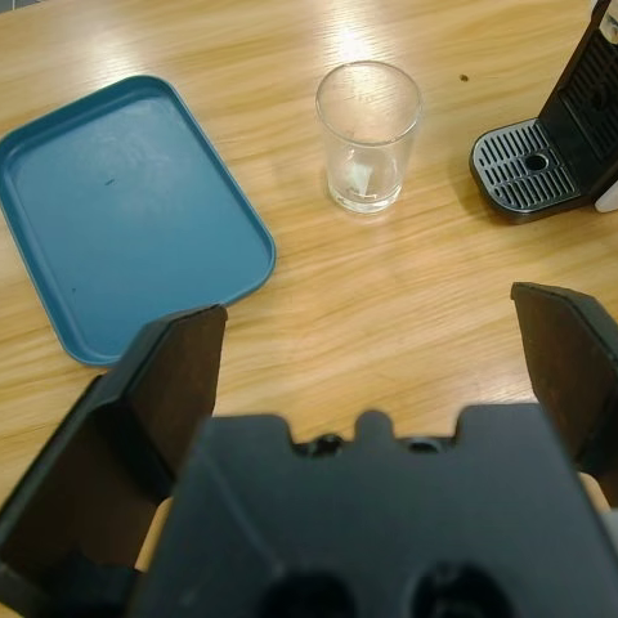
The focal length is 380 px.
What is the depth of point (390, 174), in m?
0.29
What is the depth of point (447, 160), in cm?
34.8
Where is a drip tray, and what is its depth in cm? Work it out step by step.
Pixel: (522, 173)
Edges: (496, 130), (545, 214)
Apparent span = √((545 − 496)² + (214 − 130)²) = 97 px
True span ≈ 8.5 cm
Distance from the camera = focal length × true span ÷ apparent span = 380 × 8.5 ÷ 97 = 33.3 cm
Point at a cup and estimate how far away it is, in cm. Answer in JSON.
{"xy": [370, 102], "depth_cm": 29.3}
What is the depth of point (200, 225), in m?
0.32
